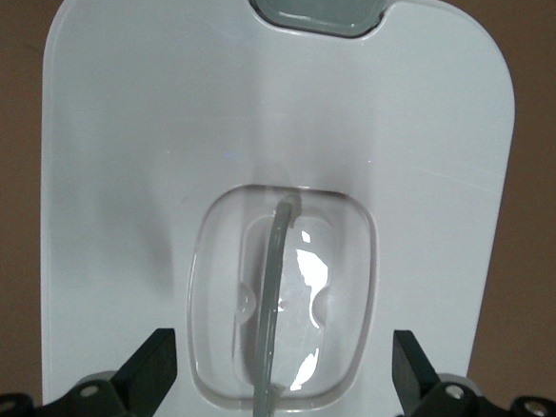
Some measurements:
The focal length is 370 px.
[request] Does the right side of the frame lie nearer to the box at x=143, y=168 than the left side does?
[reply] No
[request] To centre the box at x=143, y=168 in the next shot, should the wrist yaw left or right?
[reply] Left
